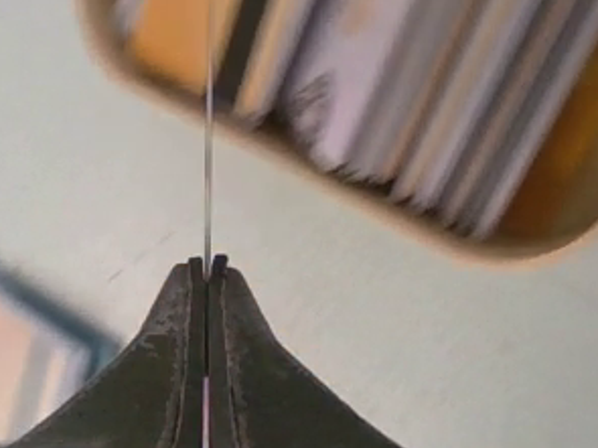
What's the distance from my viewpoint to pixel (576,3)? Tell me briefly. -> Pixel (576,3) is at a depth of 22.9 cm.
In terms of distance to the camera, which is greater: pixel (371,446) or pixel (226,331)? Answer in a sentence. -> Between pixel (371,446) and pixel (226,331), the greater distance from the camera belongs to pixel (226,331).
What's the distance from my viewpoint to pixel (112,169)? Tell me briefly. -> The distance between the lens and pixel (112,169) is 34.8 cm.
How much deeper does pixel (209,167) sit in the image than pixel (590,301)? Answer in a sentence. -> Pixel (209,167) is farther from the camera than pixel (590,301) by 5.6 cm.
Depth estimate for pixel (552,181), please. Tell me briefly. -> The picture puts pixel (552,181) at a depth of 25.4 cm.
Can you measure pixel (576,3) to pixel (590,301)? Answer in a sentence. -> The real-world distance between pixel (576,3) and pixel (590,301) is approximately 9.1 cm.
